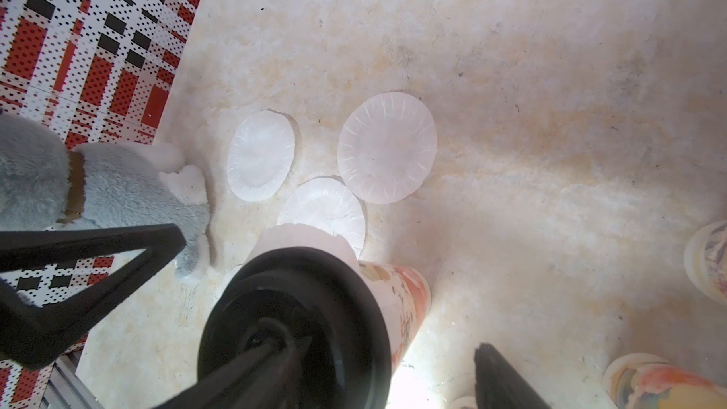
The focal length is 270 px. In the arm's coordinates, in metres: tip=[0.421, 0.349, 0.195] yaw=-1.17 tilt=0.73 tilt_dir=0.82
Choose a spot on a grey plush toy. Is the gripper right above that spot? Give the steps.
Grey plush toy: pixel (133, 190)
Where the gripper would land: (390, 366)
Offset right in the picture ~ -0.338 m
Offset up in the picture ~ 0.115 m
Picture right, in the arm's axes = (cos(yaw), sin(yaw)) = (cos(-1.17), sin(-1.17)) = (0.390, -0.921)
Picture up, in the arm's axes = (-sin(yaw), cos(yaw)) = (0.921, 0.390)
Move = offset right * picture right + offset up * picture up = -0.338 * (0.390, -0.921) + 0.115 * (0.921, 0.390) = (-0.026, 0.356) m
Goal = tip + move = (0.421, 0.349) + (-0.026, 0.356) = (0.395, 0.705) m
Length of the move = sqrt((-0.026)**2 + 0.356**2) = 0.357 m
Lined up (within 0.02 m)? 0.357 >= 0.02, so no
